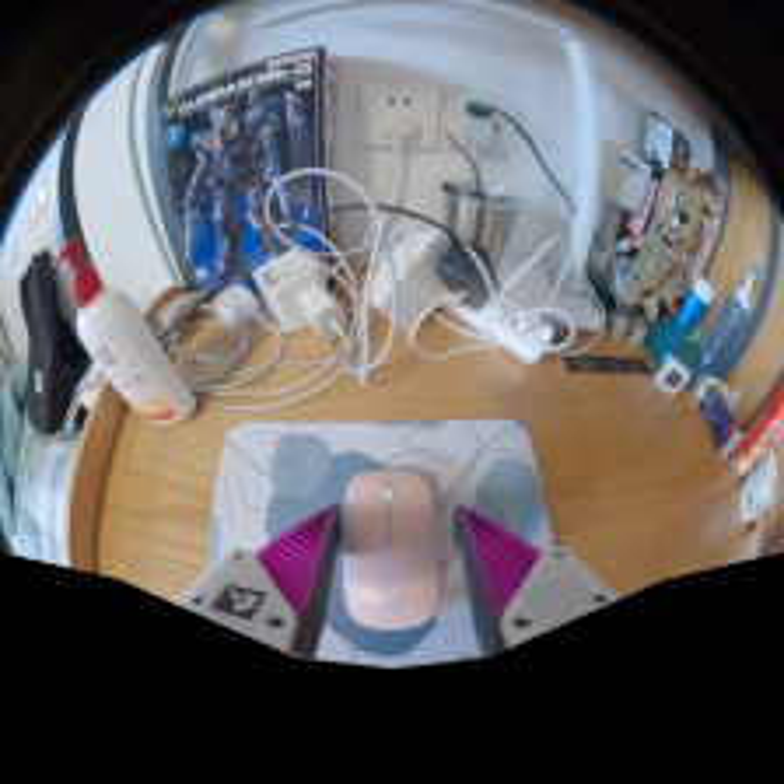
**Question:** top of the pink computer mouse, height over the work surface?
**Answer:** It reaches 1.5 in.

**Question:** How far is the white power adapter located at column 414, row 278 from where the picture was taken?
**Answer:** Around 10.0 in.

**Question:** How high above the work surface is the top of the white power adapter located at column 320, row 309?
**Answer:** It reaches 1.9 in.

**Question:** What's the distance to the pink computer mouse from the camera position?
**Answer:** It's 6.1 in away.

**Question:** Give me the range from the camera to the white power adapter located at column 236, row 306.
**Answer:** Roughly 12.7 in from the viewpoint.

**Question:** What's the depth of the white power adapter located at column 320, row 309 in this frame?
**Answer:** It's 10.5 in away.

